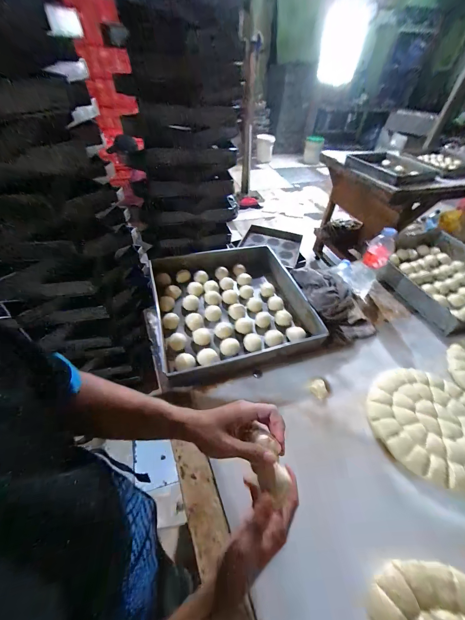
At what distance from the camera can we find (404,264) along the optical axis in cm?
96.5

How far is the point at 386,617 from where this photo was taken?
0.361m

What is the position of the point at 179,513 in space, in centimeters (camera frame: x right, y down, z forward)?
(-24.5, 93.7, 116.1)

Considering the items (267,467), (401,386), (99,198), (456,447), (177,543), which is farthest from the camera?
(99,198)

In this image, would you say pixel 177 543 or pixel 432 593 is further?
pixel 177 543

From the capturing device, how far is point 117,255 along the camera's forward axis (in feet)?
5.318

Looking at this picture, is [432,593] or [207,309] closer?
[432,593]

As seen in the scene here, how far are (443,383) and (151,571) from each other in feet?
2.437

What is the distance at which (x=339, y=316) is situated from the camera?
2.297ft

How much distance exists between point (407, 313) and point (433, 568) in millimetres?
624

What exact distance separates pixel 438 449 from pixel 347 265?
566mm

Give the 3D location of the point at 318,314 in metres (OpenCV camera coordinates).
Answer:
(0.241, 0.013, 0.706)

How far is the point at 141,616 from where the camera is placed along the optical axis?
1.225 ft

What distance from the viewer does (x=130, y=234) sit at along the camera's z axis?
154.6 cm

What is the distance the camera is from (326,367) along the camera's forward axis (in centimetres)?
65.1

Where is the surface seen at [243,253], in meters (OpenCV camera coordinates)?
(0.036, -0.193, 0.860)

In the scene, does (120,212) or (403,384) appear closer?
(403,384)

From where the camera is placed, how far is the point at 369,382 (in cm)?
61.5

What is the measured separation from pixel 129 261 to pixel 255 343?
51.08 inches

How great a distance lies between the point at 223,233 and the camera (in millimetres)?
1424

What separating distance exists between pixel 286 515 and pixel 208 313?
49.9 cm

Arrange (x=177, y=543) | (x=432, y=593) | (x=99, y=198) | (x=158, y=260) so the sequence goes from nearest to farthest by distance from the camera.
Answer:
(x=432, y=593) → (x=158, y=260) → (x=177, y=543) → (x=99, y=198)

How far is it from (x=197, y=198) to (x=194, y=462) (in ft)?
3.744
